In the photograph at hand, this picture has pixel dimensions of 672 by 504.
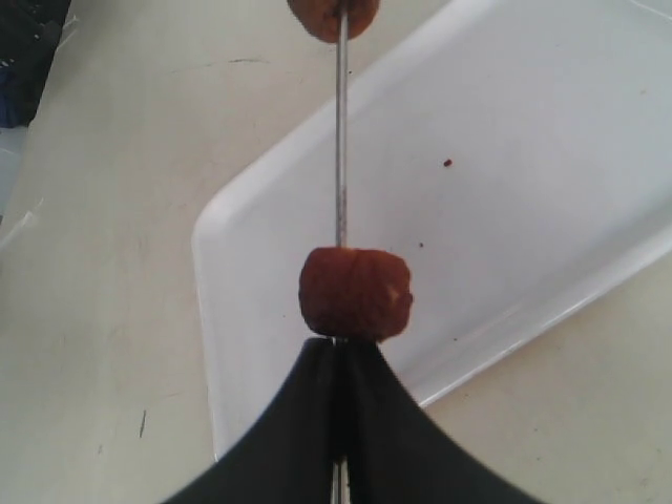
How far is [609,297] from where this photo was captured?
16.7 centimetres

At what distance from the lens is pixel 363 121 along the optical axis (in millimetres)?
290

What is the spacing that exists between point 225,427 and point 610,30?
24.0 cm

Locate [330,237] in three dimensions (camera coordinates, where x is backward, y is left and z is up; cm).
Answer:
(-25.7, 0.2, -0.3)

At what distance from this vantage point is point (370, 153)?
272mm

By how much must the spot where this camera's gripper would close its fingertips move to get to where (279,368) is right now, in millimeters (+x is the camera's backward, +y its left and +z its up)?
(-111, 26, -27)

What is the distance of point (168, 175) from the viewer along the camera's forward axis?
1.326 ft

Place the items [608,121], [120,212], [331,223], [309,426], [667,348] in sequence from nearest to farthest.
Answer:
[309,426] < [667,348] < [608,121] < [331,223] < [120,212]

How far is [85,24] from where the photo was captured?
89.9 cm

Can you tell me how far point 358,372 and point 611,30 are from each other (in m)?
0.202

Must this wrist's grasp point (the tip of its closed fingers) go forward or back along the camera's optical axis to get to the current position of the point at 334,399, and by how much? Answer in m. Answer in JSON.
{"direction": "back", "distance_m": 0.023}

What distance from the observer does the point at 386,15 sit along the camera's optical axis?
0.340 metres

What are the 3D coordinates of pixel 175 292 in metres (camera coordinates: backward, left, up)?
(-0.313, 0.096, -0.037)

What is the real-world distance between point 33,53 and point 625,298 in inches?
42.78

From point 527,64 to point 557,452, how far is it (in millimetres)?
168

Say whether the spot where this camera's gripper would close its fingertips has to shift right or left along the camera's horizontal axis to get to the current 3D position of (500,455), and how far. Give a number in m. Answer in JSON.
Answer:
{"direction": "right", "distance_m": 0.050}

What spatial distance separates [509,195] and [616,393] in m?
0.084

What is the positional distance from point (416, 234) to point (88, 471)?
0.694ft

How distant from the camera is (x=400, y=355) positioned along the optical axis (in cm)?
19.9

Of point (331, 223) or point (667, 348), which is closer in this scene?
point (667, 348)

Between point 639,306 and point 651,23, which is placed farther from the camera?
point 651,23

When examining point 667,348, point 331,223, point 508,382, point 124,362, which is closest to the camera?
point 667,348

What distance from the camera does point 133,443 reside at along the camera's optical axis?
26.4cm

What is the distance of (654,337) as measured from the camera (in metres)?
0.154

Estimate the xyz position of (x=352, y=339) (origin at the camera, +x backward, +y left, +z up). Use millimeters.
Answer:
(-105, -4, -22)

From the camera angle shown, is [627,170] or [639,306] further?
[627,170]

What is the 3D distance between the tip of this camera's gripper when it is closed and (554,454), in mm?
78
